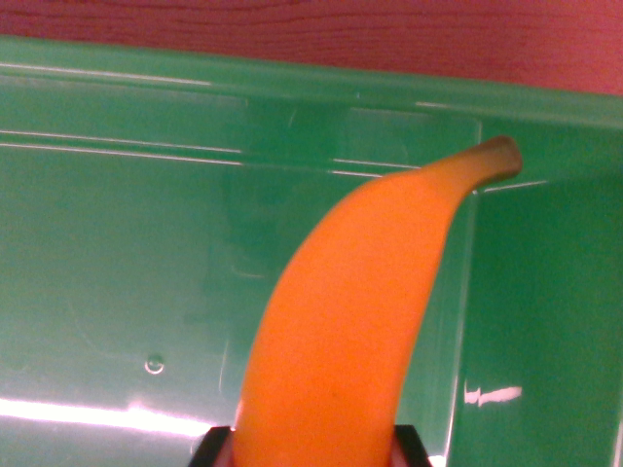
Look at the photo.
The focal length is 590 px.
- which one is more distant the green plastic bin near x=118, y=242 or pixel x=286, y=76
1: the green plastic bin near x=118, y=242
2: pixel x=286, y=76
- 1: the green plastic bin near x=118, y=242
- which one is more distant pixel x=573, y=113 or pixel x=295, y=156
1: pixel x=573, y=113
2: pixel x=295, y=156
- 2: pixel x=295, y=156
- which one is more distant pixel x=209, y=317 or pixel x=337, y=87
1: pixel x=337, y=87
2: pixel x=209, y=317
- 2: pixel x=209, y=317
